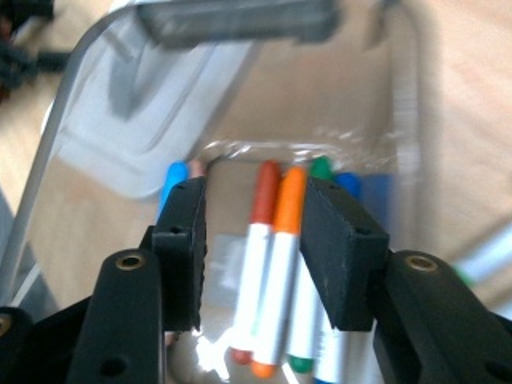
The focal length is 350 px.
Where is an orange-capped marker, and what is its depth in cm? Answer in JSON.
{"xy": [274, 316], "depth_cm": 21.3}
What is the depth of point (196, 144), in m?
0.283
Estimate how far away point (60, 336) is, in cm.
6.4
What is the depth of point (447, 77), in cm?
24.0
